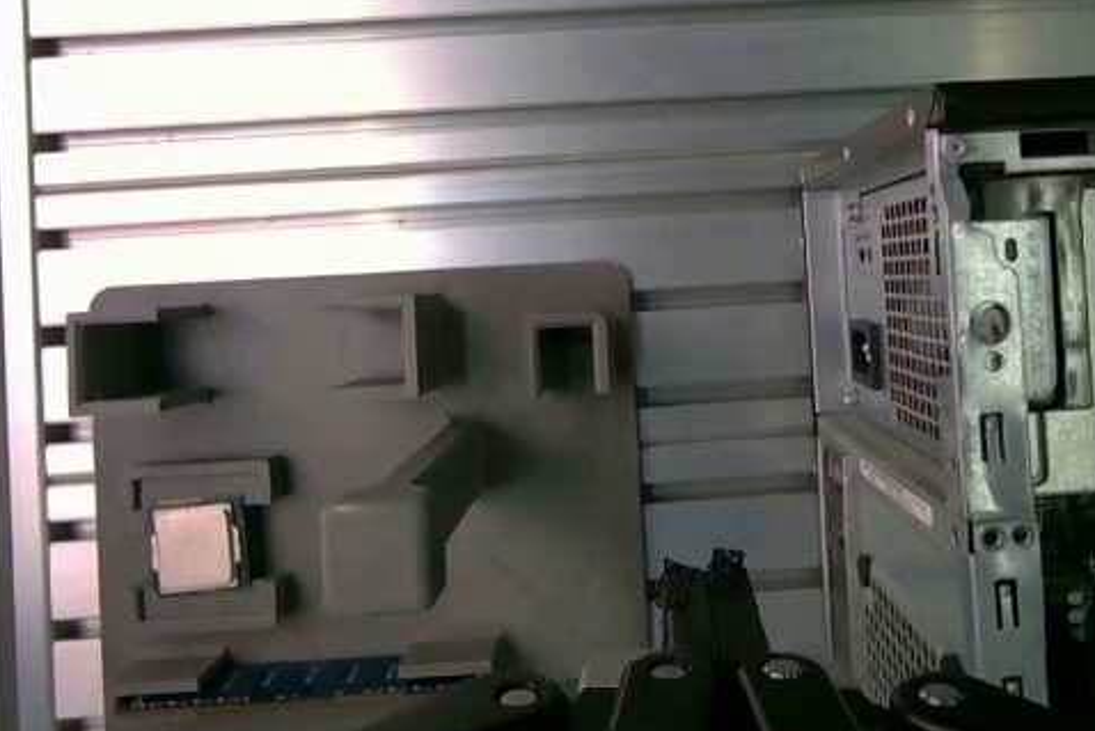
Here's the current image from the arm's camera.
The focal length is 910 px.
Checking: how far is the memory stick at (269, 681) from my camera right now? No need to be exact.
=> Around 348mm.
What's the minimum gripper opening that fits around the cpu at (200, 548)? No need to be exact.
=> Around 34mm.
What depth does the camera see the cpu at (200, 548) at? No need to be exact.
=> Around 349mm.
